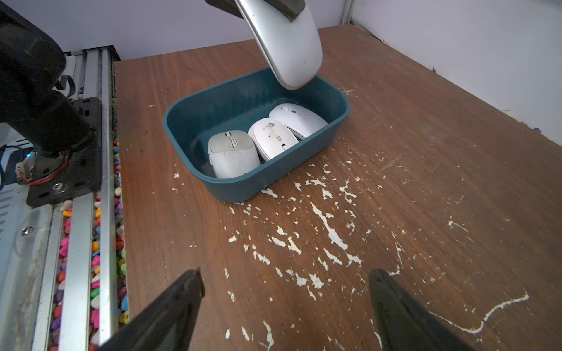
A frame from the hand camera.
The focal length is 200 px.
> How far ahead of your fingertips is the storage box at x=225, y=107, counting only the way the gripper faces? Measure in mm. Use a full sentence.
Only counting the approach direction, the storage box is forward of the fingertip plane by 262 millimeters.
> Looking at the image, how far left or right of the fingertips is the white mouse at x=233, y=154? Measure in mm. Use a full sentence.
The TCP must translate sideways to align with the white mouse at x=233, y=154, by 62 millimeters left.
> How much do I need to move up or down, in my own frame, to center the gripper on the storage box? Measure in mm. Use a full sentence.
To line the gripper up with the storage box in its own frame, it must move 34 millimeters up.
> Does reaching the storage box mean moving the hand left or right? Use a full sentence.
Relative to the gripper, the storage box is on the left.
